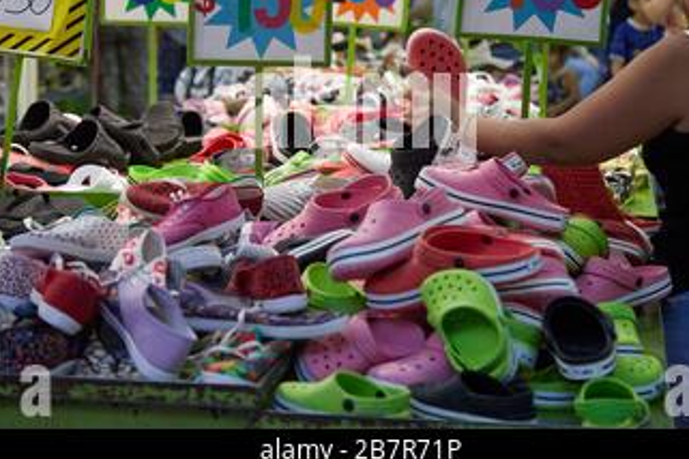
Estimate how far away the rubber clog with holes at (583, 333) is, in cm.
205.5
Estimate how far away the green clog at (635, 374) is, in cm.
203.5
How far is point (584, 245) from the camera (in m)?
2.51
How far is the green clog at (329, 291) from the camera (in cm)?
226.0
